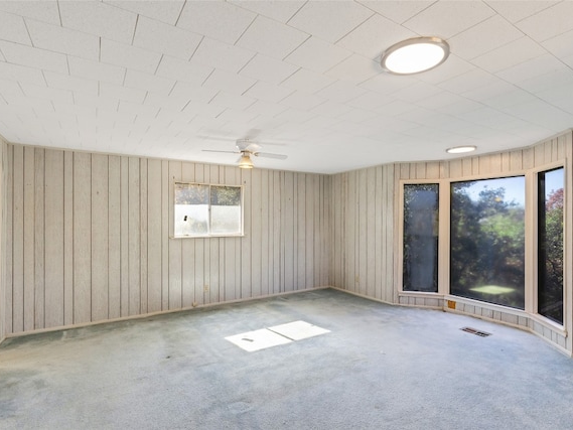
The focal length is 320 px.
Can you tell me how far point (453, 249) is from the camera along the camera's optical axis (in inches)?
198

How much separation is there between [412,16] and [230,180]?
15.1ft

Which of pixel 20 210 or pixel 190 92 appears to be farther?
pixel 20 210

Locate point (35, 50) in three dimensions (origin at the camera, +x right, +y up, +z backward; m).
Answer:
(-1.38, 0.91, -1.83)

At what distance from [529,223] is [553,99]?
220 centimetres

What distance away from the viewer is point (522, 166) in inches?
165

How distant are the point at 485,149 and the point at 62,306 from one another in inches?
241

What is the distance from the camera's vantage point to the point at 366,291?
6034mm

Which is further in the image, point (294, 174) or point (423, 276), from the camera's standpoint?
point (294, 174)

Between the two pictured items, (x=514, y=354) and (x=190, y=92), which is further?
(x=514, y=354)

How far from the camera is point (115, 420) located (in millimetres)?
2367

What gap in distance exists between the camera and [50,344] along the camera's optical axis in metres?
3.86

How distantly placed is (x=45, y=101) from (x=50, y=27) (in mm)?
1294

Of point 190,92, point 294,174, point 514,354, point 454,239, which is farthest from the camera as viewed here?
point 294,174

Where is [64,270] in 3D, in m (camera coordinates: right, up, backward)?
(-3.01, -0.75, -4.48)

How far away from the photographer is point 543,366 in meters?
3.12

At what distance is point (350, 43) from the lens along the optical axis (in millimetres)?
1709

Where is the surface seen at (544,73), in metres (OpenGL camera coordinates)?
(1.65, 0.91, -2.00)

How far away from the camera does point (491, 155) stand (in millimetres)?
4561

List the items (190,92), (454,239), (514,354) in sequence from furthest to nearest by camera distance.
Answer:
(454,239) → (514,354) → (190,92)

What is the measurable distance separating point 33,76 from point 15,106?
2.78 feet

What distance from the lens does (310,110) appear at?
2791mm

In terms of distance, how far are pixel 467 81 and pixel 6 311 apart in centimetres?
554
